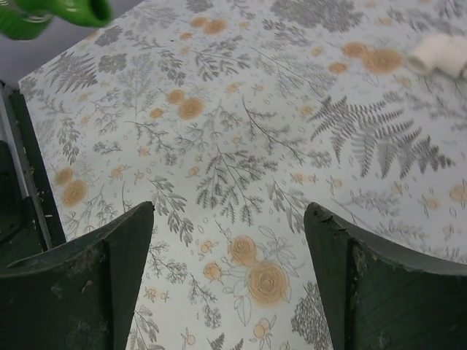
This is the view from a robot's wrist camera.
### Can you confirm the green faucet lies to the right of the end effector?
No.

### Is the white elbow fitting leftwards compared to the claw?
No.

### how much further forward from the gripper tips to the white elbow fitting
22.0 cm.

